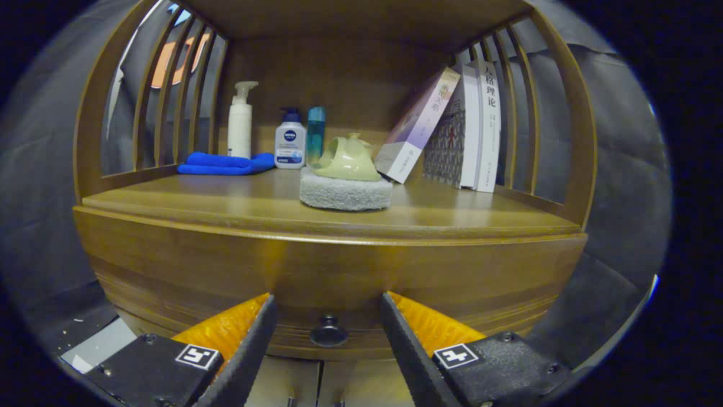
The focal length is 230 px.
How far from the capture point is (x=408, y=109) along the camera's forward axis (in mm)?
413

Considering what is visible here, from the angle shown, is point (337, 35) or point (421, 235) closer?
point (421, 235)

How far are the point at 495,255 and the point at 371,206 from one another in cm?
10.3

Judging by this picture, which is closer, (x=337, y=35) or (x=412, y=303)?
(x=412, y=303)

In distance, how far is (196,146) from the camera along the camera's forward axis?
13.64 inches

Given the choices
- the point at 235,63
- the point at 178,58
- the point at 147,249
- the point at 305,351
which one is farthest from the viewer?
the point at 235,63

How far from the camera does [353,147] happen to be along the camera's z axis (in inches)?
7.11

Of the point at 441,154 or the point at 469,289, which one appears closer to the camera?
the point at 469,289

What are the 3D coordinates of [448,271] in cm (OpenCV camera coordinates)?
(6.0, 5.2, 14.3)

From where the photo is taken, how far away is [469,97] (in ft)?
0.99

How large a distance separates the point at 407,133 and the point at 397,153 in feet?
0.13

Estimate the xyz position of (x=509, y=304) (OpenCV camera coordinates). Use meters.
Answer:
(0.149, 0.109, 0.167)

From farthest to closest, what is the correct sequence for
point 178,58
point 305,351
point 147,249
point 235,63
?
point 235,63 > point 178,58 > point 305,351 > point 147,249

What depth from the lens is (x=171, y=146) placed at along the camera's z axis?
271 millimetres

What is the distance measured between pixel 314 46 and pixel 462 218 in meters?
0.50

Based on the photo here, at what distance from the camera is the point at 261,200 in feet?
0.57

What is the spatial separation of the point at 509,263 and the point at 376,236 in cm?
11.6

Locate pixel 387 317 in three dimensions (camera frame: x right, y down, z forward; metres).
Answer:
(0.018, 0.077, 0.121)

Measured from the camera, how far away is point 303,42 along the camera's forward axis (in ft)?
1.26

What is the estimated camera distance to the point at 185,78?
244 mm

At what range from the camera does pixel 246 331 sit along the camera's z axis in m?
0.09

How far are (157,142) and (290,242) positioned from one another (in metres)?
0.31

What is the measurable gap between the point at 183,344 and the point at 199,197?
148 millimetres
